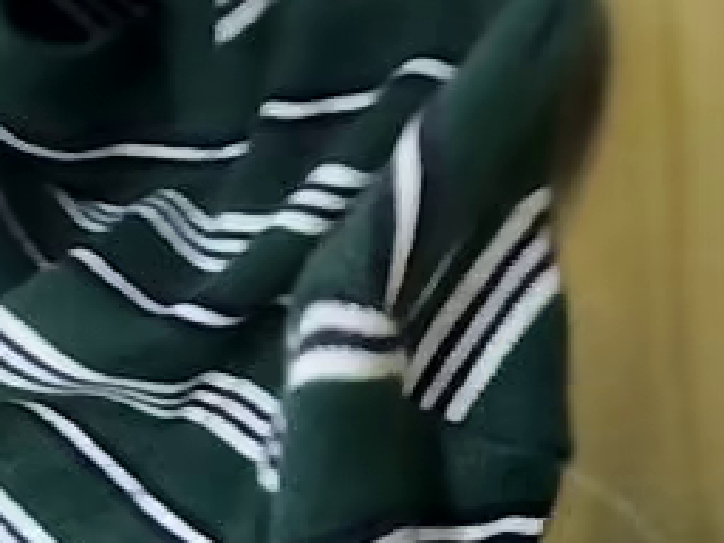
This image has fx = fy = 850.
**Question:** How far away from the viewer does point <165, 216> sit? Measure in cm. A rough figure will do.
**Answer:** 14 cm.

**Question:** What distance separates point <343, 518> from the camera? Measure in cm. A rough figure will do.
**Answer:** 8 cm.

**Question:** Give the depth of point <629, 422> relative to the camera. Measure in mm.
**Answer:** 109 mm.

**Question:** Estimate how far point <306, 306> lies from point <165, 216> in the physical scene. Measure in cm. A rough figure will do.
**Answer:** 6 cm.

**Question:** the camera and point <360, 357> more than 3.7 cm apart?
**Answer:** Yes.

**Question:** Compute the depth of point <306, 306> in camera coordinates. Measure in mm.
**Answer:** 96 mm.

